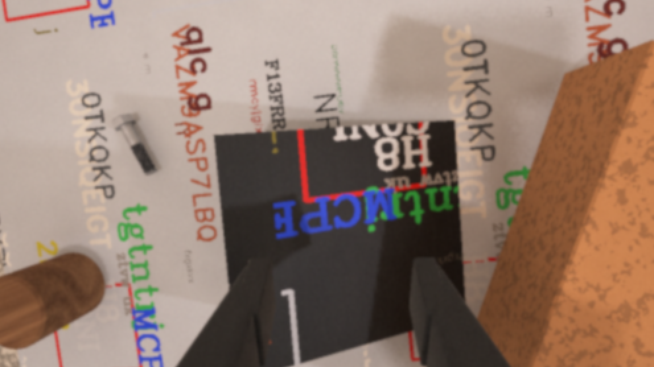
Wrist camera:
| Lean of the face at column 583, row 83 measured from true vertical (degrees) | 0° |
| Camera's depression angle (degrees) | 79° |
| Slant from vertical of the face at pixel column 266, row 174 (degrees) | 58° |
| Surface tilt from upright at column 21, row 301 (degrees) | 90° |
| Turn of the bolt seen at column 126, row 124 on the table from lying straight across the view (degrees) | 61° |
